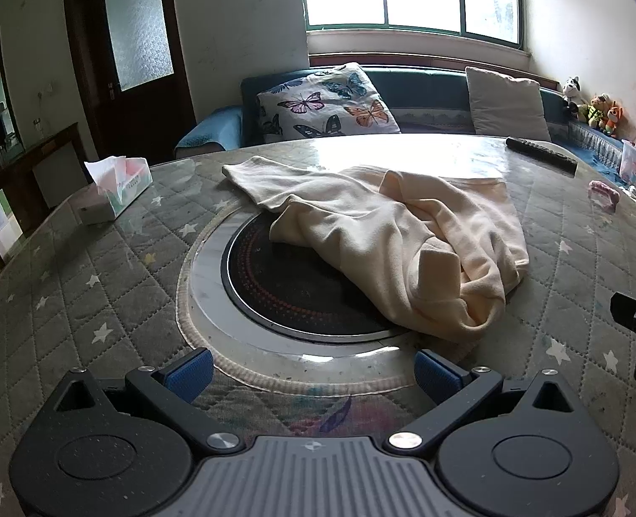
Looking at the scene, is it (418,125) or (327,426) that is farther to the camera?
(418,125)

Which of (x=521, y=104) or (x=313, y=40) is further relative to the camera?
(x=313, y=40)

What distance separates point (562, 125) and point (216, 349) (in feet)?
8.236

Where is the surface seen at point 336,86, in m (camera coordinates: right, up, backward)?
(0.097, 0.898, -1.453)

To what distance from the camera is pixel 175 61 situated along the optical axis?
1.566 m

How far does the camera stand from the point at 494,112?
1.547 metres

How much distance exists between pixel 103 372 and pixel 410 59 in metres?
2.415

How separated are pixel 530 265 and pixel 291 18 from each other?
1.927 metres

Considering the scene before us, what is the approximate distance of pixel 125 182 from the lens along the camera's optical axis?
0.410m

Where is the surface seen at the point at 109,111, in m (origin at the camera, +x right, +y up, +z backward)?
(-1.585, 1.154, -1.809)

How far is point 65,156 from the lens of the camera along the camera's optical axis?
5.726 ft

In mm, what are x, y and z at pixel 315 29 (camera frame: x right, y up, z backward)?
(-12, 1843, -2014)

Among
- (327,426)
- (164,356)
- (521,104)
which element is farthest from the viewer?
(521,104)

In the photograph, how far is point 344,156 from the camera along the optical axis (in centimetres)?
48.6

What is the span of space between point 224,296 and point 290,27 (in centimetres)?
189.9

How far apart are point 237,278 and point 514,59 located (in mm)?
3110

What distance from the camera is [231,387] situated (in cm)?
18.9

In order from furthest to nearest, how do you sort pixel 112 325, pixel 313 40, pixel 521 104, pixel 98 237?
pixel 313 40 > pixel 521 104 > pixel 98 237 > pixel 112 325

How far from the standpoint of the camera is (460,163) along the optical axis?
0.452 m

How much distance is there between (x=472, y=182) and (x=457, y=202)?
0.080 metres

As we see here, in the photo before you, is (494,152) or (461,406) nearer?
(461,406)

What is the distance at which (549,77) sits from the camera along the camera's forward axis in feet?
5.829

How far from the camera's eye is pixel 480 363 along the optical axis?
0.185 metres
